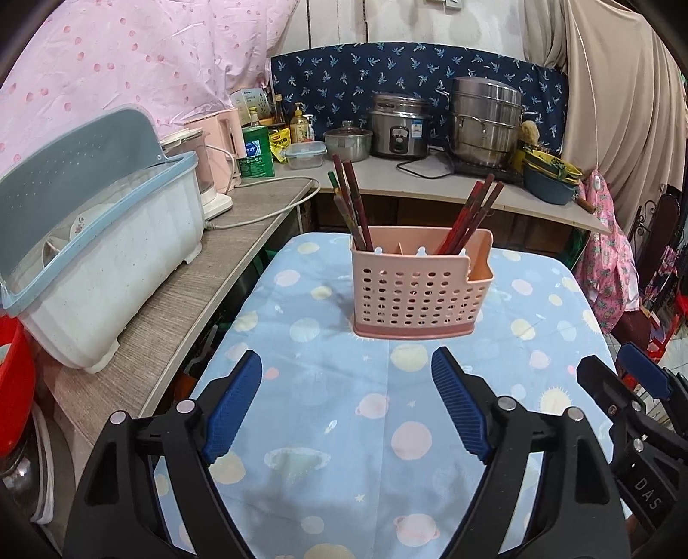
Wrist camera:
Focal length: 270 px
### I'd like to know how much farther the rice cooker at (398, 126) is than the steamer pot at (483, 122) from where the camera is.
about 16.7 centimeters

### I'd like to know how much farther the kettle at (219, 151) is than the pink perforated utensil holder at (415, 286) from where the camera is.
about 29.1 centimeters

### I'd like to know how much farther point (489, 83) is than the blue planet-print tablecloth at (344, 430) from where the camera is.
about 31.7 centimeters

